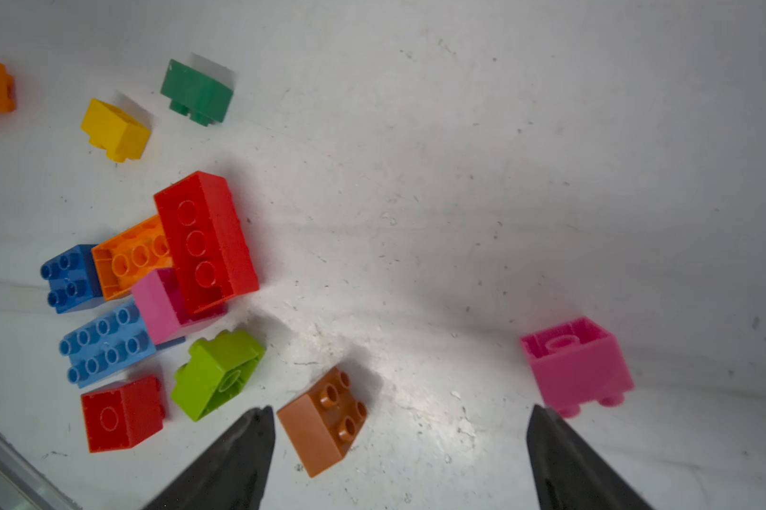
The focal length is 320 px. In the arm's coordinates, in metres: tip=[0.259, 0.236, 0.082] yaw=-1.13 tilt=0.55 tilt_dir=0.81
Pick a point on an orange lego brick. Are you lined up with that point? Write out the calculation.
Orange lego brick: at (322, 419)
Where the gripper would land: (431, 359)
Error right in the picture ≈ -0.044 m
Error up in the picture ≈ -0.019 m
Picture right, in the arm's axes = (cos(yaw), sin(yaw)) = (cos(-1.13), sin(-1.13)) = (0.427, -0.904)
Picture up, in the arm's axes = (-sin(yaw), cos(yaw)) = (0.904, 0.427)
Move = error right × picture right + error up × picture up = -0.044 × (0.427, -0.904) + (-0.019) × (0.904, 0.427) = (-0.036, 0.032) m
New position = tip + move = (0.259, 0.236) + (-0.036, 0.032) = (0.223, 0.268) m
Distance to move = √((-0.036)² + 0.032²) = 0.048 m
Lined up (within 0.02 m)? 0.048 ≥ 0.02, so no
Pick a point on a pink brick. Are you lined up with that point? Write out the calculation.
Pink brick: at (575, 357)
Where the gripper would land: (431, 359)
Error right in the picture ≈ 0.057 m
Error up in the picture ≈ 0.013 m
Picture right, in the arm's axes = (cos(yaw), sin(yaw)) = (cos(-1.13), sin(-1.13)) = (0.427, -0.904)
Picture up, in the arm's axes = (-sin(yaw), cos(yaw)) = (0.904, 0.427)
Move = error right × picture right + error up × picture up = 0.057 × (0.427, -0.904) + 0.013 × (0.904, 0.427) = (0.036, -0.046) m
New position = tip + move = (0.259, 0.236) + (0.036, -0.046) = (0.295, 0.190) m
Distance to move = √(0.036² + (-0.046)²) = 0.058 m
Lined up (within 0.02 m)? 0.058 ≥ 0.02, so no
